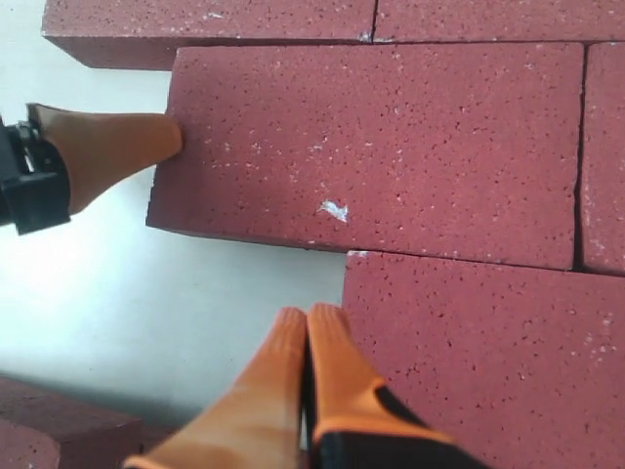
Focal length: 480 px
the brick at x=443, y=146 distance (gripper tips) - 0.17 metres
